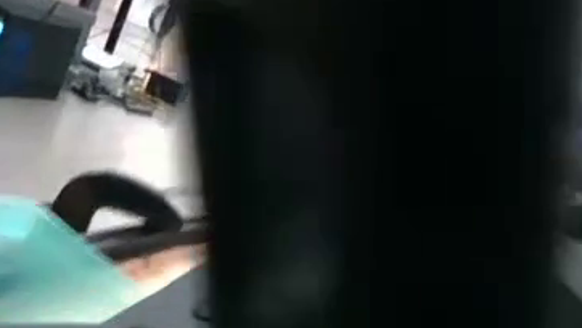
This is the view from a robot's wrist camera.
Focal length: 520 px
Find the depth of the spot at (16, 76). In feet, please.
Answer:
approximately 9.1 ft
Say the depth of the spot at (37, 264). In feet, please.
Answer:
approximately 1.0 ft
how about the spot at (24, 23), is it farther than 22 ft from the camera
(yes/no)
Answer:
no
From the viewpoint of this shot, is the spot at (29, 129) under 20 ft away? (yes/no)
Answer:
yes
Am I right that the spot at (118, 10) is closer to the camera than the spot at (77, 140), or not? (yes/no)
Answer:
no
